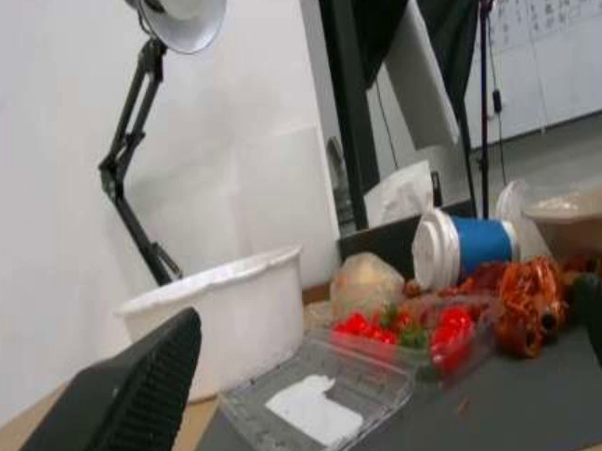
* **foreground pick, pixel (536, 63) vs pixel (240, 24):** pixel (240, 24)
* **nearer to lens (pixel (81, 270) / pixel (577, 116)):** pixel (81, 270)
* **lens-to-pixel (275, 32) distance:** 83.9 centimetres
